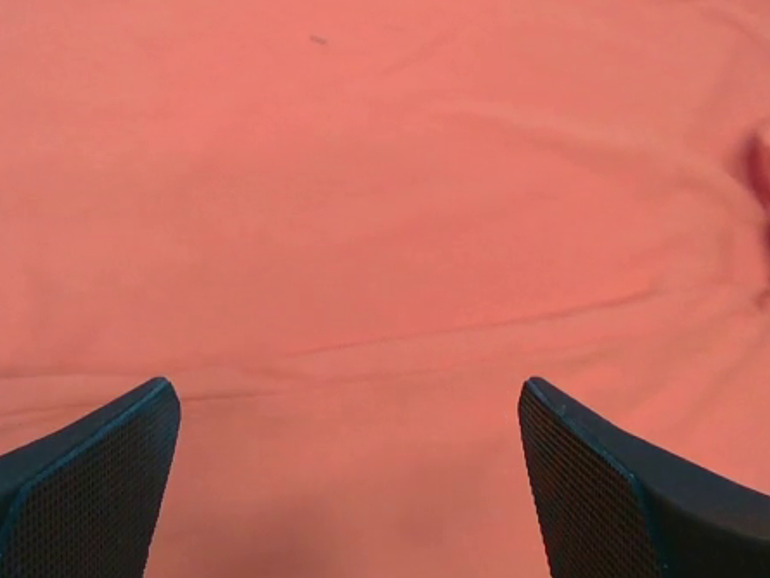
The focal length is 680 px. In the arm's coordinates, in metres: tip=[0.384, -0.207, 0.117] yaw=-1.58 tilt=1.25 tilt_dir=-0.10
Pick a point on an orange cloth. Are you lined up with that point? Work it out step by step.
Orange cloth: at (346, 163)
Going straight down, the gripper lands at: (276, 458)
Offset right in the image ≈ 0.023 m
Offset up in the image ≈ 0.121 m
Image right, in the arm's axes = (cos(yaw), sin(yaw)) = (cos(-1.58), sin(-1.58)) = (-0.009, -1.000)
Image up, in the arm's axes = (-sin(yaw), cos(yaw)) = (1.000, -0.009)
Move = offset right × image right + offset up × image up = 0.023 × (-0.009, -1.000) + 0.121 × (1.000, -0.009) = (0.121, -0.024) m
New position = tip + move = (0.384, -0.207) + (0.121, -0.024) = (0.505, -0.231) m
Distance to move = √(0.121² + (-0.024)²) = 0.123 m
Lined up (within 0.02 m)? 0.123 ≥ 0.02, so no
